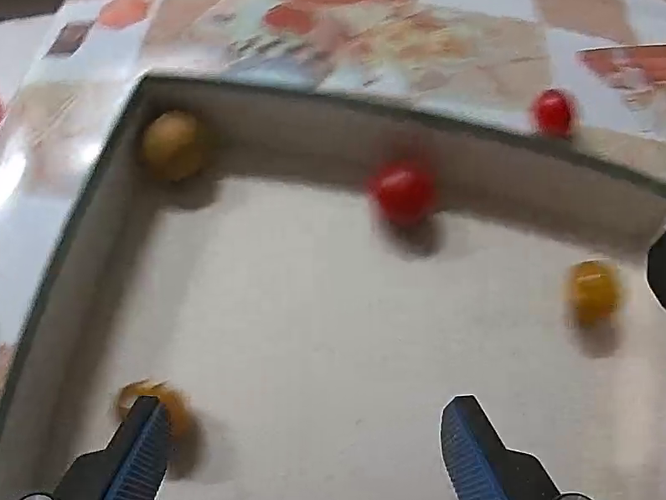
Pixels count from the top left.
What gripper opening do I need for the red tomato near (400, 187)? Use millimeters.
~21 millimeters

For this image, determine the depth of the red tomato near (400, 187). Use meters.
~0.170 meters

